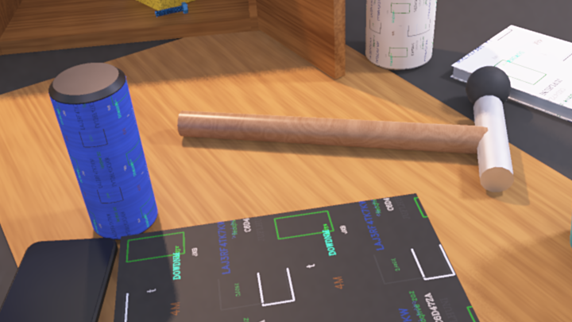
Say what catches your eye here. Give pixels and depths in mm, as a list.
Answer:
- ball [488, 83]: 601 mm
- can [400, 12]: 651 mm

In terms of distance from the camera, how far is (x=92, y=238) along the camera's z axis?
51.2 cm

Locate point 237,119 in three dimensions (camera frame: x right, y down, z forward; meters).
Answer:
(-0.045, -0.038, 0.593)

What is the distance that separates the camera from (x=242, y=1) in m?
0.828

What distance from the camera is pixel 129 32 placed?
2.569 ft

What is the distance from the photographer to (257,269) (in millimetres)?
459

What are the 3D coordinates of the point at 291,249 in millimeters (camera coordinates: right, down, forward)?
(4, 66, 474)

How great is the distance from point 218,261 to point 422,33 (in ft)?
1.143

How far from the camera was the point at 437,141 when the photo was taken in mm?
559

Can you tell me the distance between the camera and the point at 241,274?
1.498ft

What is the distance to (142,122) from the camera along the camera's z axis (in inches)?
25.32

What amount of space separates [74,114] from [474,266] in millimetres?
302

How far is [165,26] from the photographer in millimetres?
783

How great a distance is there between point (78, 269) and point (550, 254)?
1.148ft
